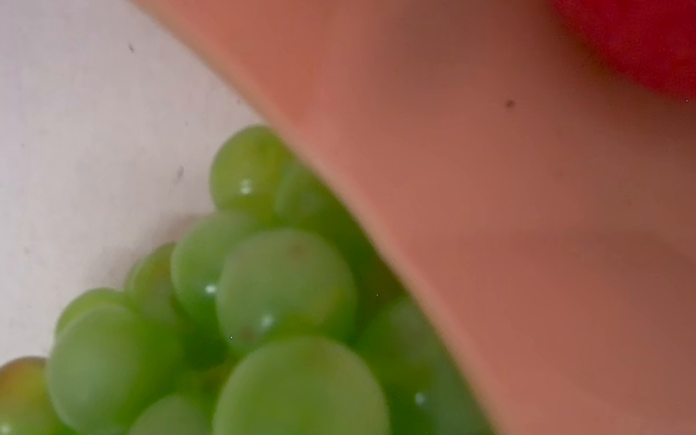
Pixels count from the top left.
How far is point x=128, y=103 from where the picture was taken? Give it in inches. 5
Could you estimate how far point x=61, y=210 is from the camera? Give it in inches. 5
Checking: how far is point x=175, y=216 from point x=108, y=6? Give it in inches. 2
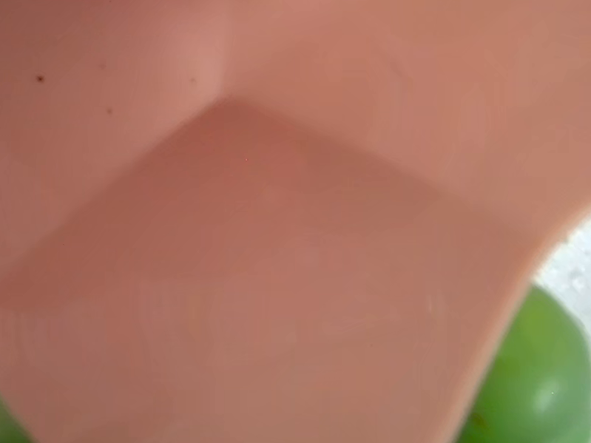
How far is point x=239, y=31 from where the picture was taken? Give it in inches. 3
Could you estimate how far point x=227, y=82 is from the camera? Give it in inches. 3
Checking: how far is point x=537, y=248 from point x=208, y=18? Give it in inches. 2
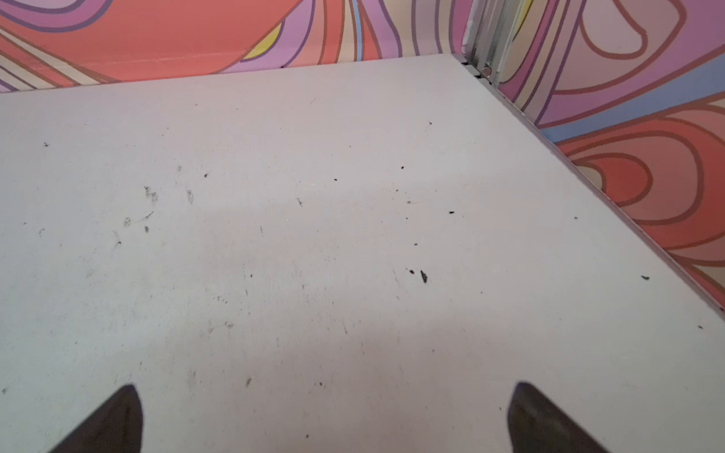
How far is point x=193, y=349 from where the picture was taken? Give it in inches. 7
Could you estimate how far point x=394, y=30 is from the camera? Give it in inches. 17
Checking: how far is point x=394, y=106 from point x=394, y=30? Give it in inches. 5
